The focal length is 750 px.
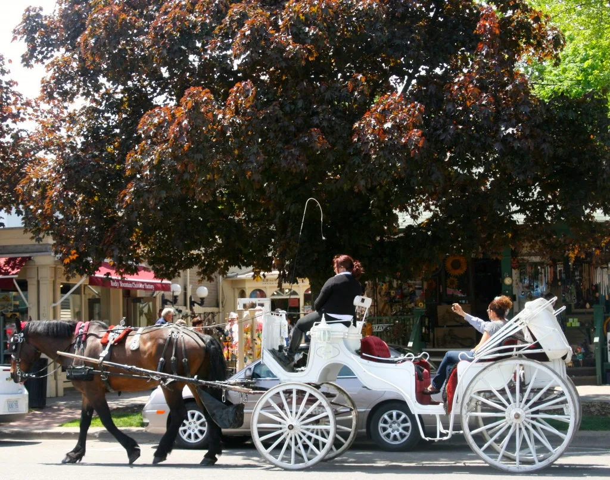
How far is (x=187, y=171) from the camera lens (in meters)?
11.2

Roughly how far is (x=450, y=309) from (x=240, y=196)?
760 centimetres

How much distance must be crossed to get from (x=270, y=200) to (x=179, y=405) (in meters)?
4.70

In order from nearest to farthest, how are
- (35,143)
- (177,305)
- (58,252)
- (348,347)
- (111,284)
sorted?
(348,347), (58,252), (35,143), (111,284), (177,305)

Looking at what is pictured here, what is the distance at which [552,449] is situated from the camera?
7711mm

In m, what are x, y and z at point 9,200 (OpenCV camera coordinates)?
(-6.63, -0.89, 16.92)

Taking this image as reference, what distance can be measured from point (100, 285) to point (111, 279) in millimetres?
1821

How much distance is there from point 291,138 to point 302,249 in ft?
8.64

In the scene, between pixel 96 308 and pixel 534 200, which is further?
pixel 96 308

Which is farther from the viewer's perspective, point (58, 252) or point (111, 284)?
point (111, 284)

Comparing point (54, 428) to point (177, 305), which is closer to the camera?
point (54, 428)

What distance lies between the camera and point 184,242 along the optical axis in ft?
45.3

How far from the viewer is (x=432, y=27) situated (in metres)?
13.2

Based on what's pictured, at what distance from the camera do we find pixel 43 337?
10.5 metres

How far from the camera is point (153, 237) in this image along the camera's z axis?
14.8m

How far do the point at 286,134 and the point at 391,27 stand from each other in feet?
8.71

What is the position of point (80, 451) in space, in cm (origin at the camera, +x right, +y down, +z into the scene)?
(-290, 273, 973)

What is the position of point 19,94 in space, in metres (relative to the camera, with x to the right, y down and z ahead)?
(-6.83, -3.49, 18.03)

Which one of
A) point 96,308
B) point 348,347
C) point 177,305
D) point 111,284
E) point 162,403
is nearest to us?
point 348,347

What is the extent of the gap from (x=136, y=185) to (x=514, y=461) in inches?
275

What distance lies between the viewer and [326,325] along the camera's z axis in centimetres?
873

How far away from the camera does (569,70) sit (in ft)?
67.0

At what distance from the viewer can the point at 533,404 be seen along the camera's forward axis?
27.1 feet
